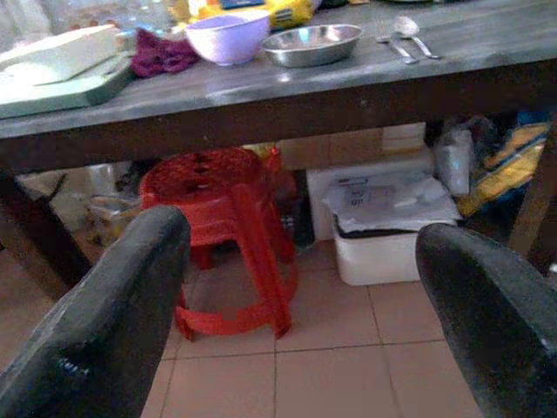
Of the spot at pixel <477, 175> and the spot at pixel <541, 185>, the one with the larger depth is the spot at pixel <477, 175>.
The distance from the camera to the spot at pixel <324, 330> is 96.1cm.
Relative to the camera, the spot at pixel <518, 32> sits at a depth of 48.3cm.
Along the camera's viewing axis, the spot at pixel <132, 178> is 112.9cm out.
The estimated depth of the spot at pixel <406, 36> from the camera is 53.5cm.
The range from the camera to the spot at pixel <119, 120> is 48.3cm.
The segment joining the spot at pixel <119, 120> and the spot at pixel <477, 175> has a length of 91.9cm.
